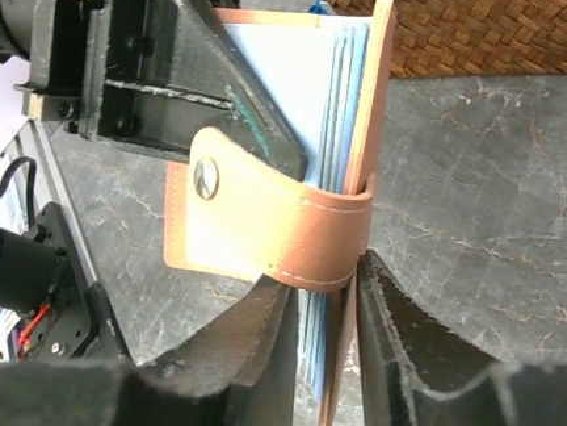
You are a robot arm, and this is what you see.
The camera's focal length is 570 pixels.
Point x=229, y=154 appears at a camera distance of 11.3 cm.
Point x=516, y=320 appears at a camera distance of 26.0 cm.
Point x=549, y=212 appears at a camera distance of 27.0 cm.
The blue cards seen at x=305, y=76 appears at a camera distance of 12.5 cm.
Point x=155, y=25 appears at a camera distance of 21.4 cm.
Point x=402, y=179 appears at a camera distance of 33.6 cm.
